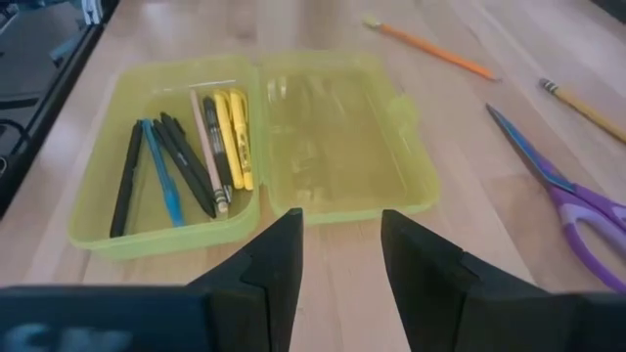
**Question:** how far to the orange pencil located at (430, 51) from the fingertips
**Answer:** 36.0 cm

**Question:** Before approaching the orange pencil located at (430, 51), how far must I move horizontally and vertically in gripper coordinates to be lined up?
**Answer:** 13.6 cm to the right / 6.1 cm up

